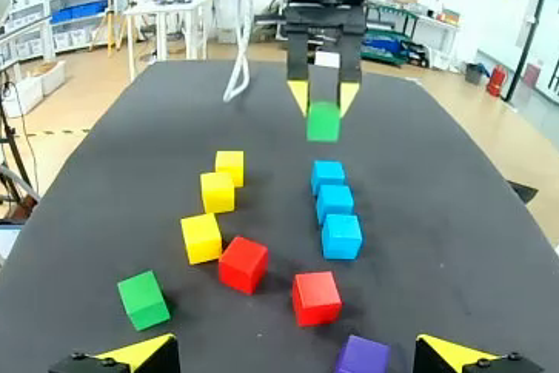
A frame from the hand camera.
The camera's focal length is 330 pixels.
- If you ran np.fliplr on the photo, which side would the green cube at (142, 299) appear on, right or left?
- right
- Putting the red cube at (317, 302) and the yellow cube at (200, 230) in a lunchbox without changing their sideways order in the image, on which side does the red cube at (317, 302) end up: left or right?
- right
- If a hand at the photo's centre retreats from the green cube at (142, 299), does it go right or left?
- right
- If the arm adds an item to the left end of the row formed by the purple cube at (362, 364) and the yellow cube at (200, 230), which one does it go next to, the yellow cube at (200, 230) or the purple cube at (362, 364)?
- the yellow cube
